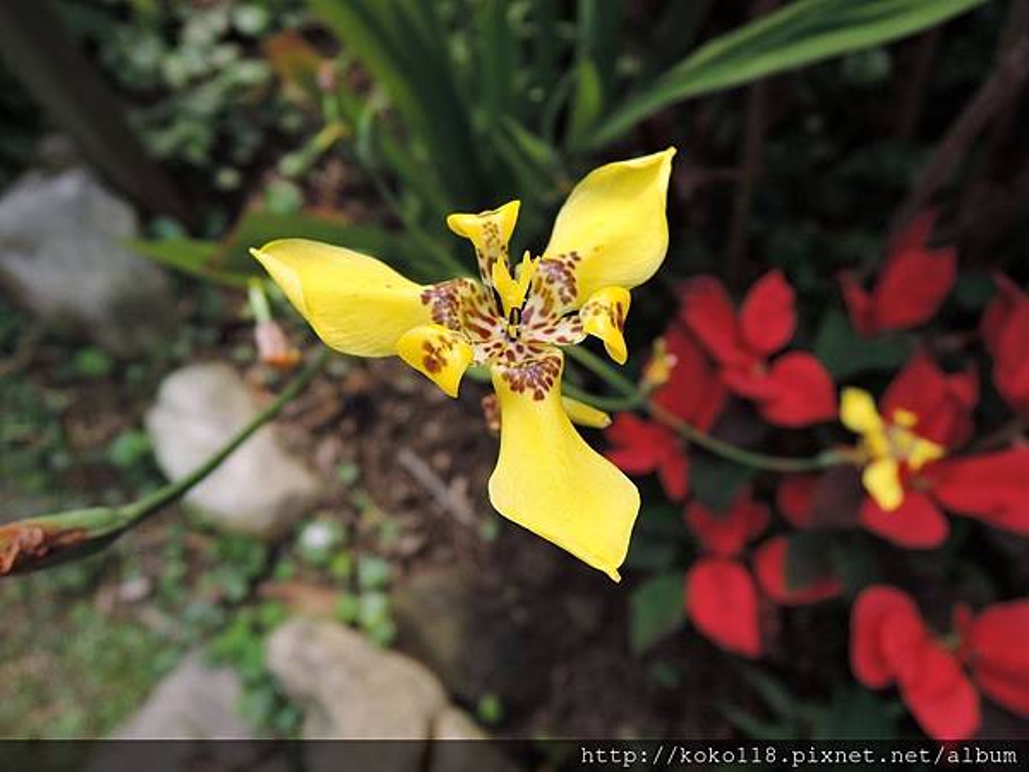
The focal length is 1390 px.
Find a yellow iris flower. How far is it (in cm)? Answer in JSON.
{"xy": [513, 337], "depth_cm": 25.8}
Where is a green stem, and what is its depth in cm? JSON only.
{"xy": [688, 429], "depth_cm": 32.1}
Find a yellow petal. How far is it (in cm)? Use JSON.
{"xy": [558, 470], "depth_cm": 23.6}
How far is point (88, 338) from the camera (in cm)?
45.7
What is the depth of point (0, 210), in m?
0.449
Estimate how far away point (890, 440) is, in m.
0.331
